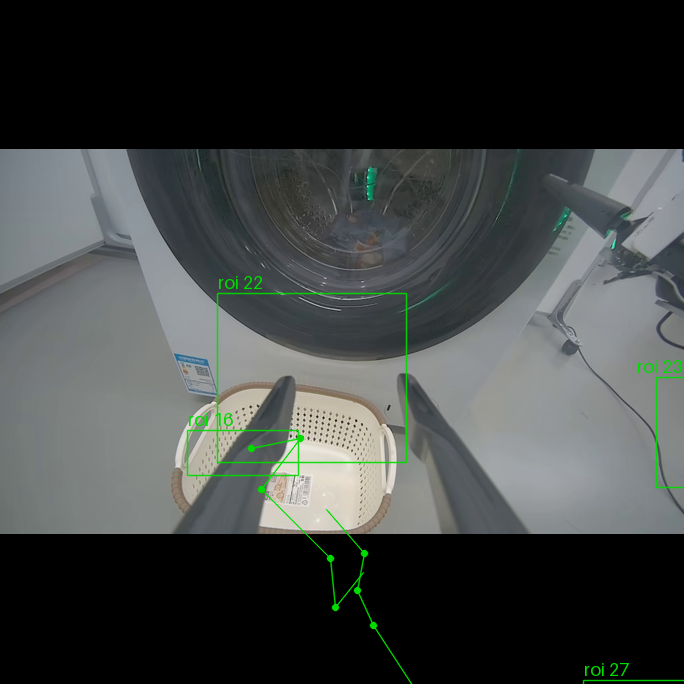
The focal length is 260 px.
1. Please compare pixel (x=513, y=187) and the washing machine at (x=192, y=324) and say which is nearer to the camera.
pixel (x=513, y=187)
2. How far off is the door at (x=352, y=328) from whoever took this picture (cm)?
about 37.5 centimeters
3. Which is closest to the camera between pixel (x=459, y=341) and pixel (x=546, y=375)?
pixel (x=459, y=341)
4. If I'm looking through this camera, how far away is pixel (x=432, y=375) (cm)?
about 45.4 centimeters
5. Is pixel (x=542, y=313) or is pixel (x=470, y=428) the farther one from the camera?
pixel (x=542, y=313)
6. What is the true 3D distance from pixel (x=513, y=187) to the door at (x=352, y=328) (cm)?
about 23.9 centimeters
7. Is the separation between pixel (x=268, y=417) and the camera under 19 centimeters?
yes
